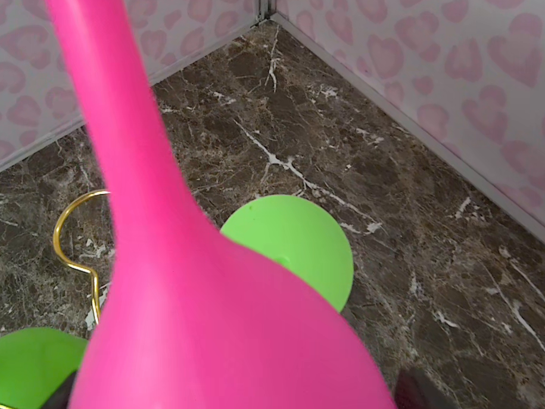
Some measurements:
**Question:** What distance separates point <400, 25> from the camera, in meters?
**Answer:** 0.593 metres

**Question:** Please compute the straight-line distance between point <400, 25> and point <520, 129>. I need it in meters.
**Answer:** 0.211 metres

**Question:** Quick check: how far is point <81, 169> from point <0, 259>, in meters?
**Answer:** 0.163 metres

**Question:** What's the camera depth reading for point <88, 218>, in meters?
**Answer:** 0.571 metres

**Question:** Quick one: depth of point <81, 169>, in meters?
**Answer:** 0.611 metres

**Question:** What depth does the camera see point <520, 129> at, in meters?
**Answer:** 0.539 metres

